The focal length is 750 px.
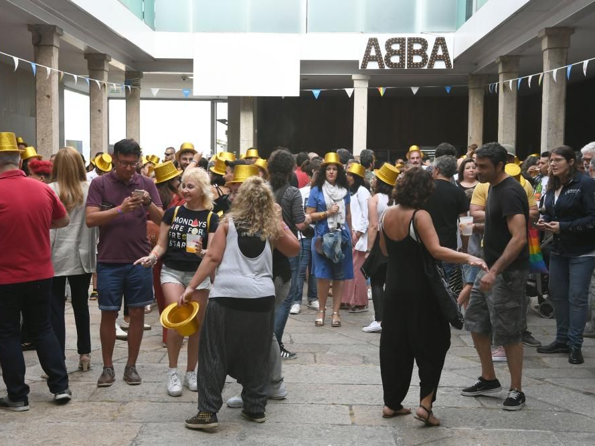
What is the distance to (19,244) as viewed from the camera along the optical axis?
4.70 m

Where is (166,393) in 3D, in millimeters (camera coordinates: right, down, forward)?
(-917, 1193, 5199)

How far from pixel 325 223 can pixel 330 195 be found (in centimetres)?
30

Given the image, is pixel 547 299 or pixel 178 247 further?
pixel 547 299

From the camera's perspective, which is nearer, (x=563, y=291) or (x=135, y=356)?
(x=135, y=356)

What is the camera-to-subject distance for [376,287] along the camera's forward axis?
7340mm

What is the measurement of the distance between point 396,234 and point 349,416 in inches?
47.4

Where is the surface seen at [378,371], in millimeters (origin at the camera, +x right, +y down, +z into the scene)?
(649, 1191, 5986)

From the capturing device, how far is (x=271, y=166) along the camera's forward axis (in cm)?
627

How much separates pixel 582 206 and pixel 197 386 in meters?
3.60

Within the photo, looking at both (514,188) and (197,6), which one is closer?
(514,188)

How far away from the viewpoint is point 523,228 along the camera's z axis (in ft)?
15.9

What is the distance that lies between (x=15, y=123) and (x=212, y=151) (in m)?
9.50

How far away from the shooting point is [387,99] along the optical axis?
97.3ft

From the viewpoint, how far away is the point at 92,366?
595 cm

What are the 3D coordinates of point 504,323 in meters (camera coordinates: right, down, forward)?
(1.36, 0.66, 4.92)

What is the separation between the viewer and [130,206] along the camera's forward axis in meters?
5.14

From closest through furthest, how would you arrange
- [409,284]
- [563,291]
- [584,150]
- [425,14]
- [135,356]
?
[409,284] → [135,356] → [563,291] → [584,150] → [425,14]

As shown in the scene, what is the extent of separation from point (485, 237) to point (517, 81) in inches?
538

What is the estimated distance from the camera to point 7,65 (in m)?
21.4

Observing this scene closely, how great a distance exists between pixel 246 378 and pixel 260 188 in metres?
1.16

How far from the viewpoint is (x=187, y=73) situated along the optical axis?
72.3ft

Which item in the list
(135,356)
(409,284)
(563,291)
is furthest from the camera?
(563,291)
